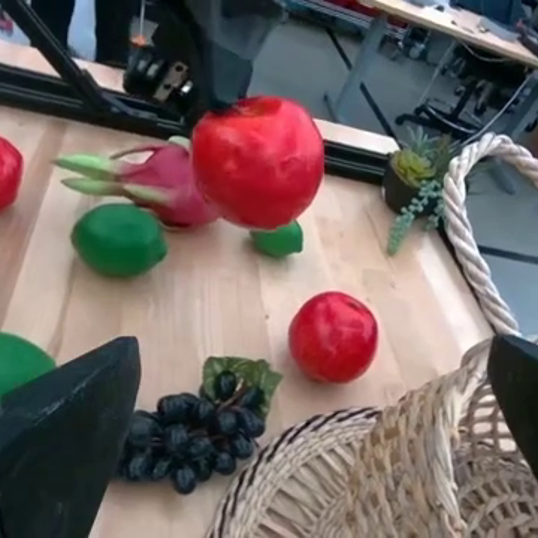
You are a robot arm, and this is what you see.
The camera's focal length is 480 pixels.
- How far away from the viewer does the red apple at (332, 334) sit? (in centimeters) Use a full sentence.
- From the lens, the red apple at (332, 334) is about 41.3 cm away.
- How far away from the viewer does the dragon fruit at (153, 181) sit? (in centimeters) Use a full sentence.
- From the lens, the dragon fruit at (153, 181) is about 48.3 cm away.
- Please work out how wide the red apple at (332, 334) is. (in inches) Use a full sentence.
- The physical width of the red apple at (332, 334) comes out to 3.1 in.
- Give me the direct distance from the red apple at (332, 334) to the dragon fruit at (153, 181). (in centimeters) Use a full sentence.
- The red apple at (332, 334) and the dragon fruit at (153, 181) sit about 23.3 cm from each other.
